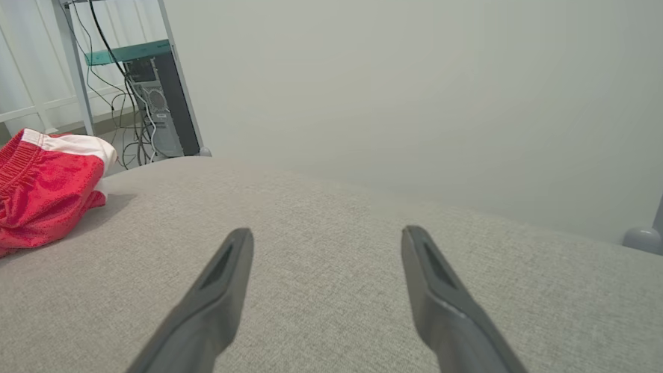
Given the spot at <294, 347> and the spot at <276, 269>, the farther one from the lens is the spot at <276, 269>.
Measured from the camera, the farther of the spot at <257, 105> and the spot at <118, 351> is the spot at <257, 105>.
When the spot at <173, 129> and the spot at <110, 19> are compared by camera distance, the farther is the spot at <110, 19>.
